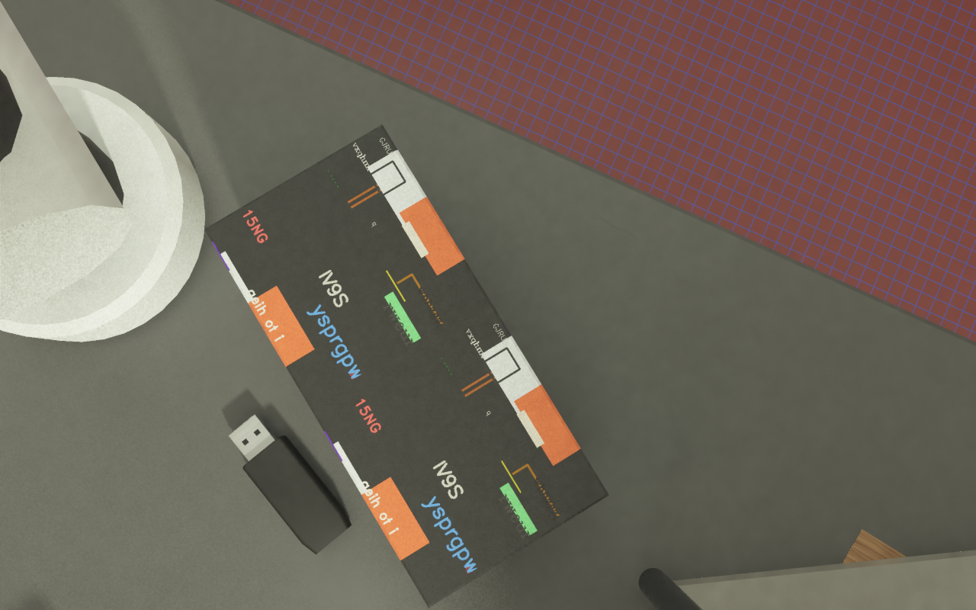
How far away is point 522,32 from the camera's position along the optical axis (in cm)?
121.6

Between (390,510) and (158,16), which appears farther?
(158,16)

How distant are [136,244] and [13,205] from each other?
0.089m

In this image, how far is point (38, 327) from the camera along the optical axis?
1.048 ft

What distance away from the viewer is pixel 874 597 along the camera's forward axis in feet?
1.116

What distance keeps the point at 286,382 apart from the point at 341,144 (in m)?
0.090

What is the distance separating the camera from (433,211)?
27.9cm

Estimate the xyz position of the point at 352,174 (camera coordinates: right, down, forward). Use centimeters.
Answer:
(-3.9, -3.7, 27.9)

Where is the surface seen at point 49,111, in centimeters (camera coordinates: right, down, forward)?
(-11.4, -5.1, 25.5)

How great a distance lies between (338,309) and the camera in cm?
27.6

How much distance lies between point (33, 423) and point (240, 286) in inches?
5.04

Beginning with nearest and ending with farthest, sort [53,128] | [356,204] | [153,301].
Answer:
[53,128] → [356,204] → [153,301]

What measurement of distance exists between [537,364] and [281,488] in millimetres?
100

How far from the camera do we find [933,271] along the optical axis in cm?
119.8

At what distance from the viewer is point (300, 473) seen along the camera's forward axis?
341mm

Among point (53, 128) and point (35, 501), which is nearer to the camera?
point (53, 128)

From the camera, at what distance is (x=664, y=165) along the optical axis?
1.204m
